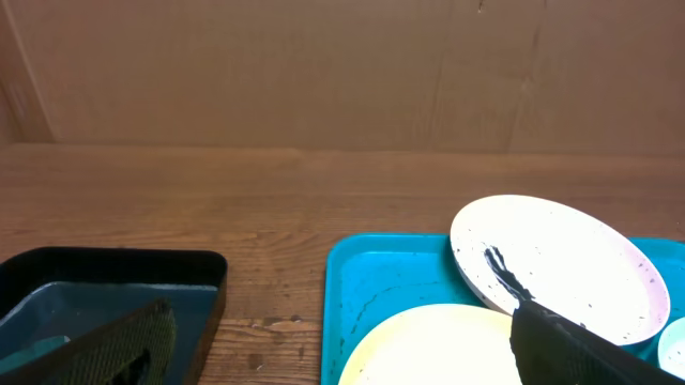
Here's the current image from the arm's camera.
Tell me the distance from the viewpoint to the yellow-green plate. 26.8 cm
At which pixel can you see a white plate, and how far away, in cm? column 557, row 262, 35.0 cm
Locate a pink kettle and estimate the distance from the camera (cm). This photo doesn't show any pink kettle.
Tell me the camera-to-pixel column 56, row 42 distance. 51.8 cm
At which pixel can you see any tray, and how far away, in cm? column 386, row 294, 31.9 cm
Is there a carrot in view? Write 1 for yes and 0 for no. 0
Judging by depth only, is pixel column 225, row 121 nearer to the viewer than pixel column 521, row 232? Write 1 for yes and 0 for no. 0
